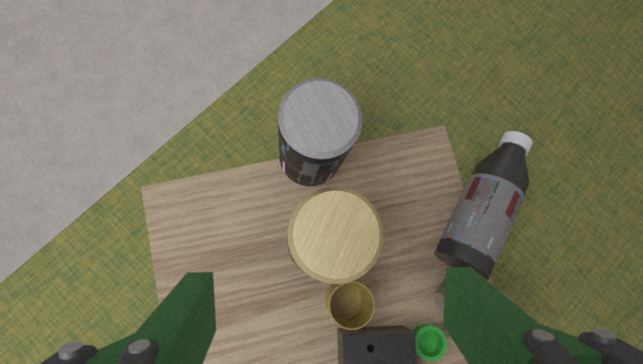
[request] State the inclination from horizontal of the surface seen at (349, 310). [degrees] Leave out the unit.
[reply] 0
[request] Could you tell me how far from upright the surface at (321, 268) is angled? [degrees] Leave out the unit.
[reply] 90
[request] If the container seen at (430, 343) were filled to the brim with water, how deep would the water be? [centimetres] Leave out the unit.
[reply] 1.2
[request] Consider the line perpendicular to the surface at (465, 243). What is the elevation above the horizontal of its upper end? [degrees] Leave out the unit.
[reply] 58
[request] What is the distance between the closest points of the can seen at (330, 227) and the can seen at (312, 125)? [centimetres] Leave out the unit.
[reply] 2.0
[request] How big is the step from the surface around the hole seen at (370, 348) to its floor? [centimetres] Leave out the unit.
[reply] 1.4
